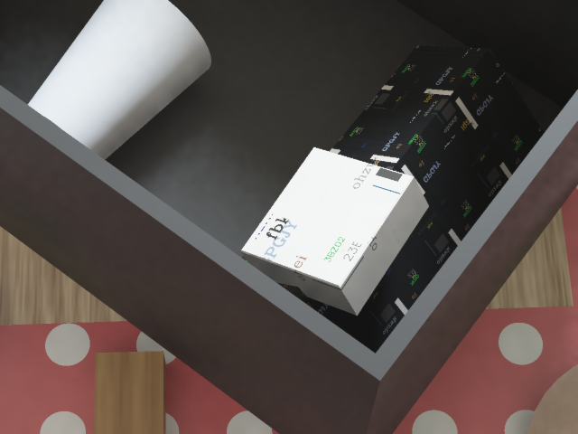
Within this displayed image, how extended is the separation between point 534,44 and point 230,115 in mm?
203

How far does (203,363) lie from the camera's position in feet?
2.859

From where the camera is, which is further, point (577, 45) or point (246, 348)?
point (577, 45)

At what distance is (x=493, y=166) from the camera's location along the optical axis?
2.935 feet

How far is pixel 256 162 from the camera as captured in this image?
957 mm

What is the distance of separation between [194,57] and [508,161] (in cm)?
20.7

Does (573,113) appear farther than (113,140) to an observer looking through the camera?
No

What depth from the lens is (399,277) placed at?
861 millimetres

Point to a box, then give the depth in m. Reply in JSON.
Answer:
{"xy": [336, 229], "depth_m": 0.807}

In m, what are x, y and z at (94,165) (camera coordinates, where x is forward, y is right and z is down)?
(0.714, -0.095, -0.025)

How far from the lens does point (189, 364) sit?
0.900m

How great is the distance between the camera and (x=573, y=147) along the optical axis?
2.591 ft

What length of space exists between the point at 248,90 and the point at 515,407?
0.272 metres

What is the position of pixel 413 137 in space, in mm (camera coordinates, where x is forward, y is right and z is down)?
(858, 73, -46)

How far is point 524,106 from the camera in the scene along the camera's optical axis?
0.903 m

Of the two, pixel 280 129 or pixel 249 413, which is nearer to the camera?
pixel 249 413

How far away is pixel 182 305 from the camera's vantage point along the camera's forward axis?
0.797 m

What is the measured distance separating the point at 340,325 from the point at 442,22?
0.840 ft
